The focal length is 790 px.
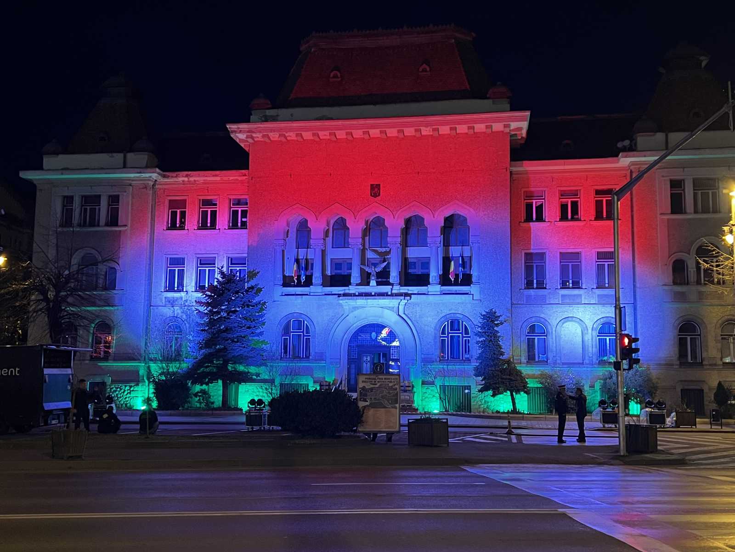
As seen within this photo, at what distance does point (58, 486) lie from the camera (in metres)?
15.2

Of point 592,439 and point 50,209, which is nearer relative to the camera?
point 592,439

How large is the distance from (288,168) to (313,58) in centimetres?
702

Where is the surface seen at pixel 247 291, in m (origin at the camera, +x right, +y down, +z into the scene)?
(-6.02, 0.79, 39.50)

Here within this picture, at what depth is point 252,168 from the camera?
4366 centimetres

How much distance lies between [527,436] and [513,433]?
4.45 feet

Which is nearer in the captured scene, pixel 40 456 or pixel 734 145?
pixel 40 456

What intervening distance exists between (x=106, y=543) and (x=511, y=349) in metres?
33.0

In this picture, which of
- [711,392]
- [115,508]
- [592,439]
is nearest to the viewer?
[115,508]

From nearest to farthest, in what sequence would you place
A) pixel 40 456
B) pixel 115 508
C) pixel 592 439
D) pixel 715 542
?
pixel 715 542, pixel 115 508, pixel 40 456, pixel 592 439

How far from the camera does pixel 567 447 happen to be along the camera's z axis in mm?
23250

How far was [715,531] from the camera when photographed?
10.4 meters

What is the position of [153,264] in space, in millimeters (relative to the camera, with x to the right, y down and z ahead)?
(-12252, -645, 45125)

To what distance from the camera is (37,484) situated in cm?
1573

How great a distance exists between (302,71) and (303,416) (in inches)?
1054

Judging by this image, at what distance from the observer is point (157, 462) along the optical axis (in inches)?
765

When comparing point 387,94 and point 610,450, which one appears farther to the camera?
point 387,94

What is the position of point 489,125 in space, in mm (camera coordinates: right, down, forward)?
(6364, -7850, 41094)

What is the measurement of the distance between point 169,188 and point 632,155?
25.8m

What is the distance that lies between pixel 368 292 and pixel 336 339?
9.90ft

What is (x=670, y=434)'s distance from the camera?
29719 mm

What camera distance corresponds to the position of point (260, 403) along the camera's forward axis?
28641 mm

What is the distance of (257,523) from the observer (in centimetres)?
1079
